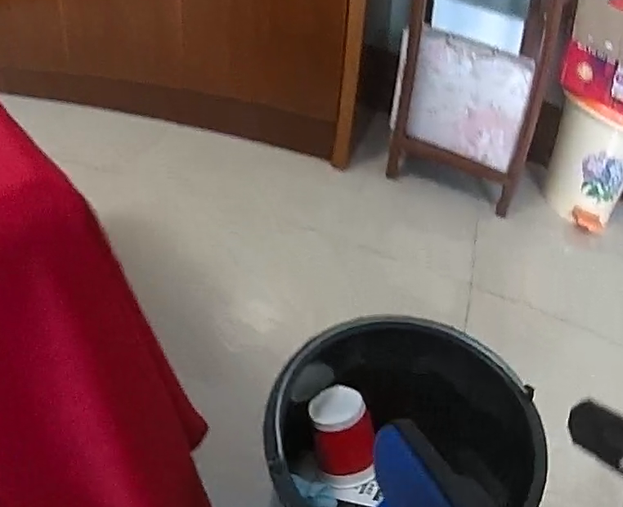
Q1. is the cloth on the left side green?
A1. No, the cloth on the left is red.

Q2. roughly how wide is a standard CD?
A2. A standard CD is about 12 cm across.

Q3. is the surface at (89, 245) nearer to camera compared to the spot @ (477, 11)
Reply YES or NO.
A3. YES

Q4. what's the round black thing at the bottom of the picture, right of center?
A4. a black bucket

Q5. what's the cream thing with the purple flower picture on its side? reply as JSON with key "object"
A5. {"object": "pedal trash can"}

